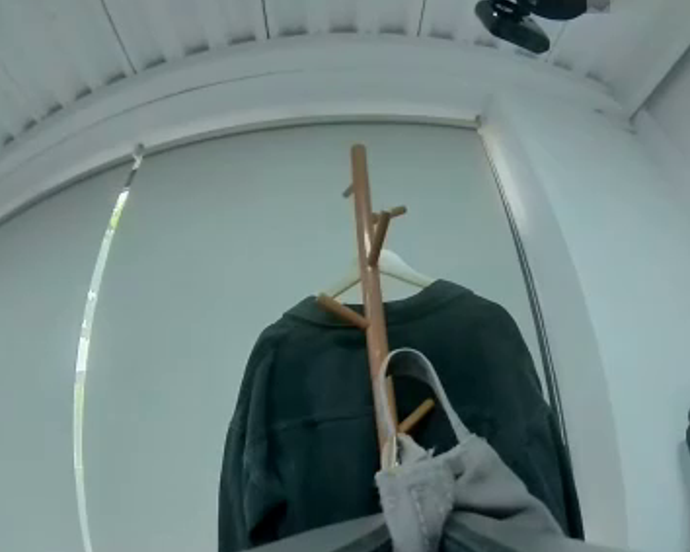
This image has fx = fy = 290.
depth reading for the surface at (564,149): 112 cm
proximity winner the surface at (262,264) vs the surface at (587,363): The surface at (587,363)
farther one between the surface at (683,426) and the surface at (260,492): The surface at (683,426)
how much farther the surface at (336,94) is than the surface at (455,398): 111 cm
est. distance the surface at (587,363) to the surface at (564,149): 100 cm
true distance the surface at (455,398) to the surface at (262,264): 94 cm
